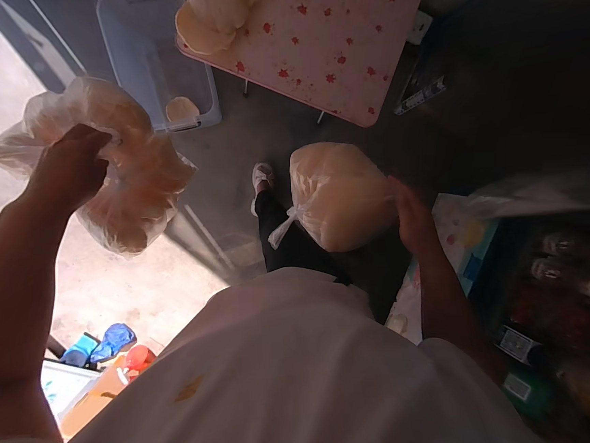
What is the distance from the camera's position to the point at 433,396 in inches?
8.10

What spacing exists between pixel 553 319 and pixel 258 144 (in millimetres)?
1265

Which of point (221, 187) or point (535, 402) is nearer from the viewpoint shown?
point (535, 402)

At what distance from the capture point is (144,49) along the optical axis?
1.040 meters

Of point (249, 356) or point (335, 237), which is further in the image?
point (335, 237)

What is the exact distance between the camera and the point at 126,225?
514mm

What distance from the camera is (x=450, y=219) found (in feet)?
3.401

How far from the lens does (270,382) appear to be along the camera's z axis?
21.6 cm

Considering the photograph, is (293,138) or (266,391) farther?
(293,138)

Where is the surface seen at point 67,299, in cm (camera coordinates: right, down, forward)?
(-109.8, 37.4, 122.2)

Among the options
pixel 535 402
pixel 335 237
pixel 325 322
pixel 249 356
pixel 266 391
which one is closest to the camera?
pixel 266 391

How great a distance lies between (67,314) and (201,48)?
1.392 metres

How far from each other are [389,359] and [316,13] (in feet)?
2.752

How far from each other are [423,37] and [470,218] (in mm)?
826

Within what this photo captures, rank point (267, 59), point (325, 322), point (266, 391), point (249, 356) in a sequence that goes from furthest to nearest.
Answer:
point (267, 59), point (325, 322), point (249, 356), point (266, 391)

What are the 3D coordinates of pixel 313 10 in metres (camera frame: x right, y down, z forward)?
(0.051, -0.580, 0.695)

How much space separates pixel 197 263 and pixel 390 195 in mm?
1123

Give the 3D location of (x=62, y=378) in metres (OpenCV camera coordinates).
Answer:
(-1.045, 0.702, 1.140)

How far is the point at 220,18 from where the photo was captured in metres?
0.641

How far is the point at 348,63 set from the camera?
0.728m

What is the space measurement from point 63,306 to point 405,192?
160.1 cm

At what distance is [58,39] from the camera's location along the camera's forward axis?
1.088 metres

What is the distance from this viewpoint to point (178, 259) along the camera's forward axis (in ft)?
4.197
